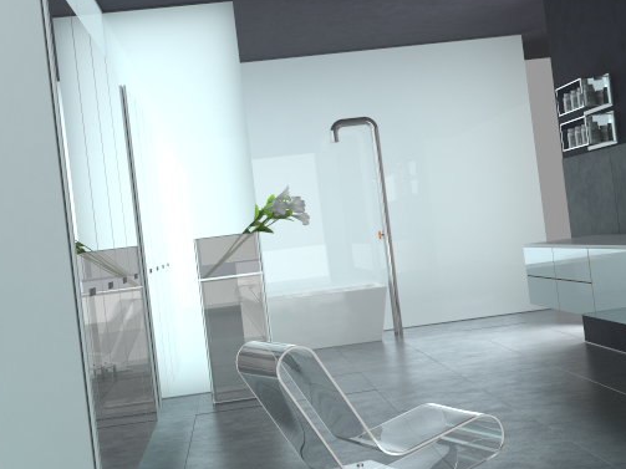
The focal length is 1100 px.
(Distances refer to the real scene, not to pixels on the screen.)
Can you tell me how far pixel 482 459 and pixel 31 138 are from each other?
3042mm

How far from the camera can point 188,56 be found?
1078 centimetres

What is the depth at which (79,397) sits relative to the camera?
14.1 ft

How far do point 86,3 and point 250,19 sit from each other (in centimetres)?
276

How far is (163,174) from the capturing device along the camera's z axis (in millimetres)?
10755

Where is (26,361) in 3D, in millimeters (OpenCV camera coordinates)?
(-1091, 484, 4282)

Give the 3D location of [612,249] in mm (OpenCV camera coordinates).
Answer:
(2117, 106, 7710)

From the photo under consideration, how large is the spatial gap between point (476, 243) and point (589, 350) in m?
4.59

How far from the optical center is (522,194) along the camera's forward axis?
1491cm

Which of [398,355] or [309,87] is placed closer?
[398,355]

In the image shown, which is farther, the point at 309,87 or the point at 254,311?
the point at 309,87

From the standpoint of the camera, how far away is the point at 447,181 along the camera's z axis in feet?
48.7

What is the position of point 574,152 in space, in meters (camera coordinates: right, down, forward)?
(2.55, -0.80, 10.65)

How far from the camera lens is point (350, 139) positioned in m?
14.7

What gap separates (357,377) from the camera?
34.6 feet

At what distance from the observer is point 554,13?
35.2 feet

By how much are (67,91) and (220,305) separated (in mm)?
5554

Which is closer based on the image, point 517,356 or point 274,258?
point 517,356

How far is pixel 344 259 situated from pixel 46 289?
10.5m

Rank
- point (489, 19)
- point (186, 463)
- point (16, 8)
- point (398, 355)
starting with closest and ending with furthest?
point (16, 8)
point (186, 463)
point (398, 355)
point (489, 19)

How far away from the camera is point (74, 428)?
4.29m

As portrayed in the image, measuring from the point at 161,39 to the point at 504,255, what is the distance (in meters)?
6.20

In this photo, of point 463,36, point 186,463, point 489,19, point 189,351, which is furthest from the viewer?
point 463,36
